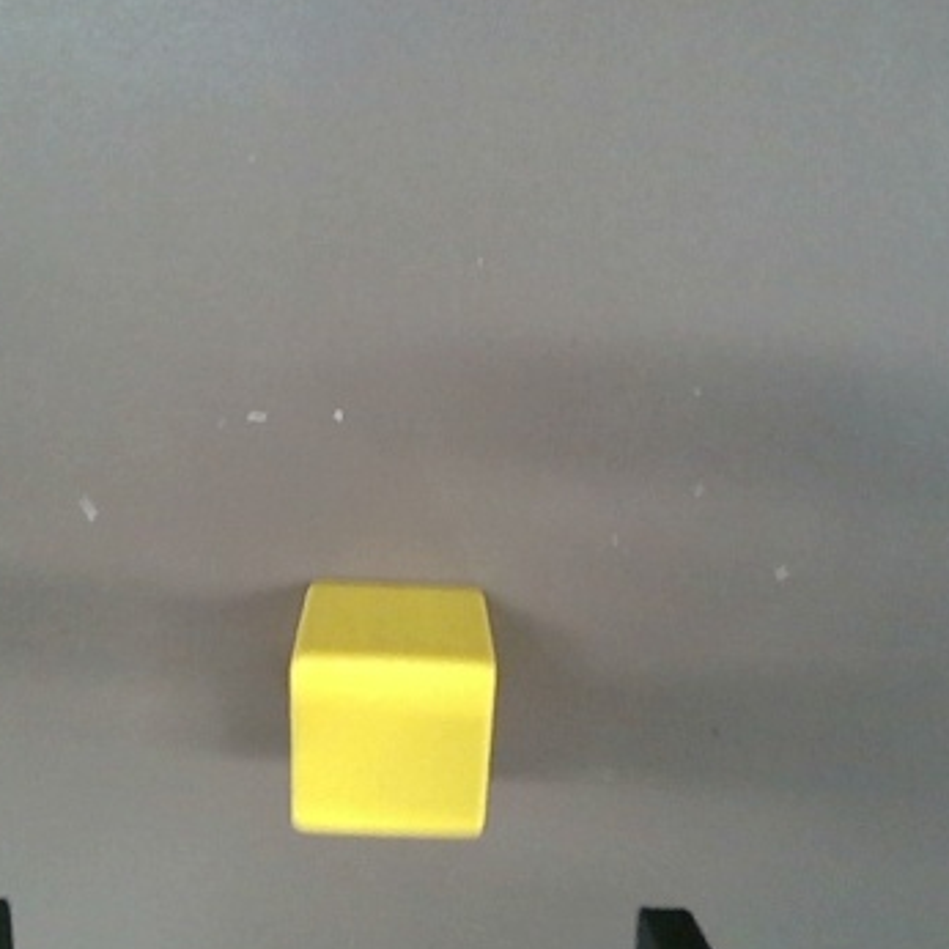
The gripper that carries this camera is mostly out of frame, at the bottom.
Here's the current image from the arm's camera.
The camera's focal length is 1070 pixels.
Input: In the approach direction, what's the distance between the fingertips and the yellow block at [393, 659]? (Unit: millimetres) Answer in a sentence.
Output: In the gripper's forward direction, the gap from the tips to the yellow block at [393, 659] measures 100 mm.
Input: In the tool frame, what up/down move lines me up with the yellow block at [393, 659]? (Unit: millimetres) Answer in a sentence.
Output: For the arm to point straight at the yellow block at [393, 659], its up/down shift in the tool frame is 21 mm up.
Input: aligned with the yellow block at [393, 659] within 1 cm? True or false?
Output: False.
